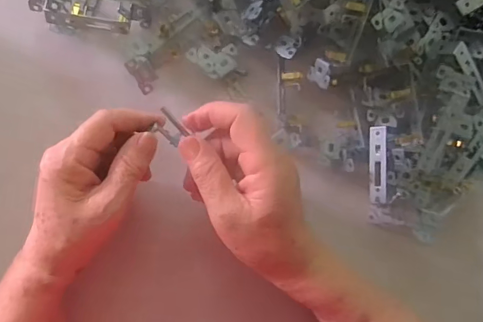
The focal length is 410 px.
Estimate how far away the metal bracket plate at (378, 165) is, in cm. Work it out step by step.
Endpoints: (378, 126), (378, 204)
True span ≈ 6.9 cm
Span in pixels = 204 - 126 = 78 px
Depth = focal length * true span / span in pixels = 410 * 6.9 / 78 = 36.3 cm
